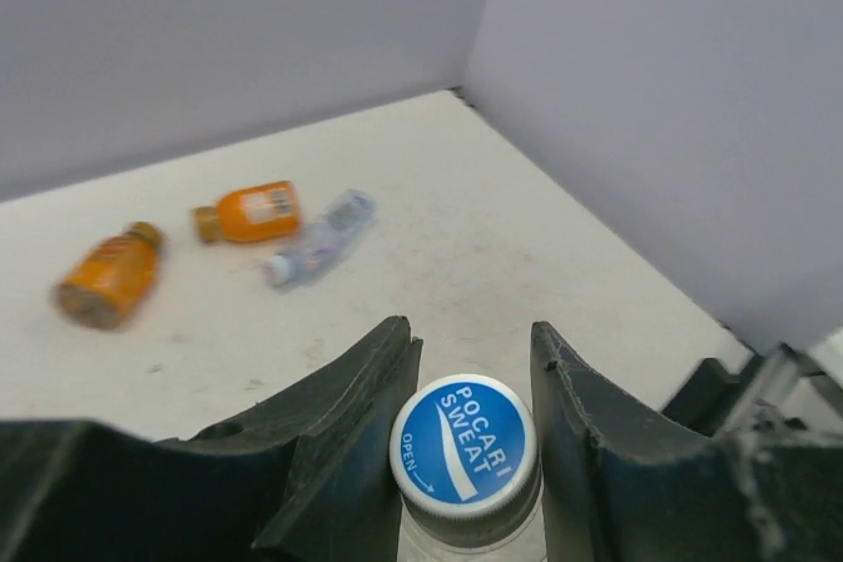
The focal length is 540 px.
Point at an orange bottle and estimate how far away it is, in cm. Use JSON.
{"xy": [254, 214], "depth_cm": 62.9}
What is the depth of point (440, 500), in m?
0.10
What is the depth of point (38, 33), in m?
0.52
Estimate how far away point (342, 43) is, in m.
0.78
